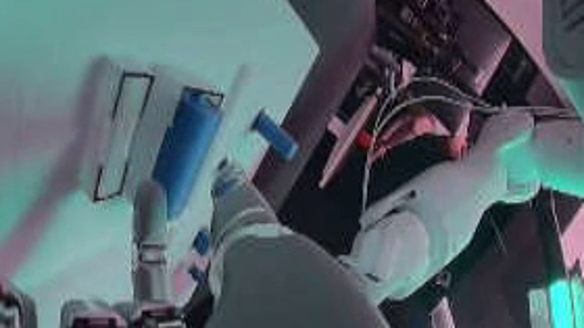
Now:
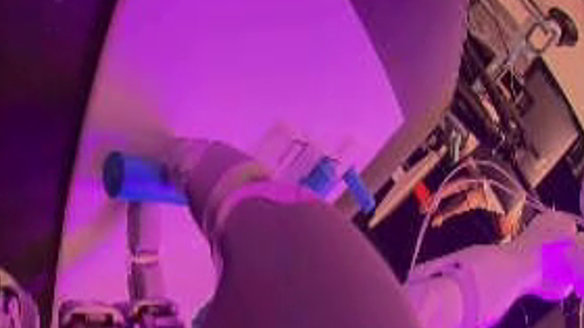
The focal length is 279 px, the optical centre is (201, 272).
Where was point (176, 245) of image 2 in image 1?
[22, 267]
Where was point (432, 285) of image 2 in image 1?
[390, 224]
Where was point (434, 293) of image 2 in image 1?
[394, 234]
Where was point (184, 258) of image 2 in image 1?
[49, 279]
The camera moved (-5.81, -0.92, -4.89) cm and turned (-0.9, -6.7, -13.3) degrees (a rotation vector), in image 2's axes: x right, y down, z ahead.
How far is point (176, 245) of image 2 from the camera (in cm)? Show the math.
Match in image 1: (22, 267)
Lens distortion: too large to triangulate
Depth by eye ≈ 18.8 cm
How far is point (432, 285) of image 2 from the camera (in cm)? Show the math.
Match in image 1: (390, 224)
Lens distortion: too large to triangulate
Depth by eye ≈ 32.8 cm
